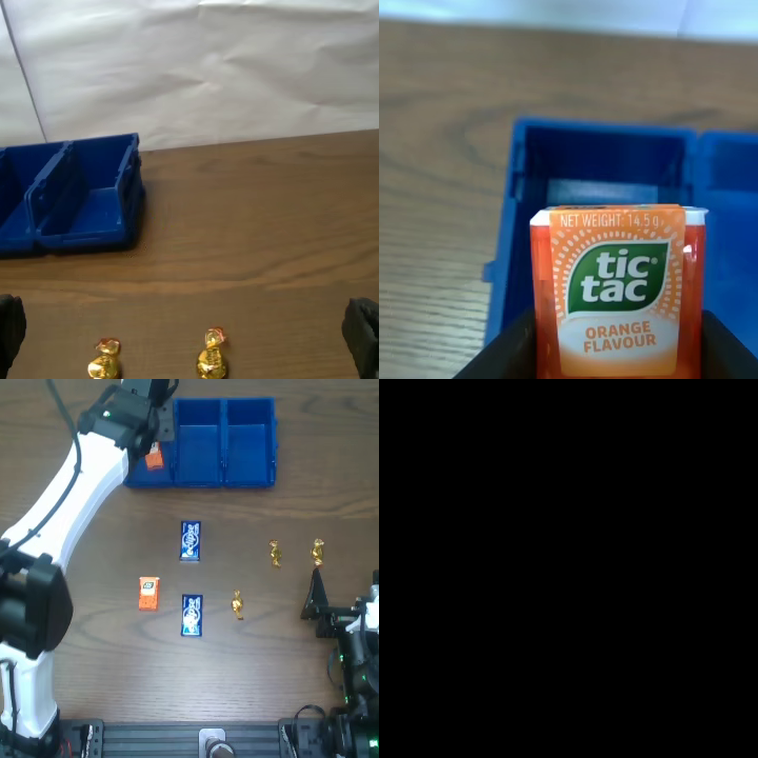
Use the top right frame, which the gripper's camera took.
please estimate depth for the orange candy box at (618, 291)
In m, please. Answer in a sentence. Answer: From the viewpoint of this photo, the orange candy box at (618, 291) is 0.075 m away.
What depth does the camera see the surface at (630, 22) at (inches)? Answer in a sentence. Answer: The surface at (630, 22) appears at a camera distance of 12.0 in.
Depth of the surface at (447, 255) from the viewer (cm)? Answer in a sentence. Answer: The camera is separated from the surface at (447, 255) by 27.9 cm.
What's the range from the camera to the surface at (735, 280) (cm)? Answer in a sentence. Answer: The surface at (735, 280) appears at a camera distance of 25.4 cm.
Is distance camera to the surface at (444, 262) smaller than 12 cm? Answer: No.
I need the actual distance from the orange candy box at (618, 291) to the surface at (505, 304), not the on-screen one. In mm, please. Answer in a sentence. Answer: Between the orange candy box at (618, 291) and the surface at (505, 304), the distance is 122 mm.
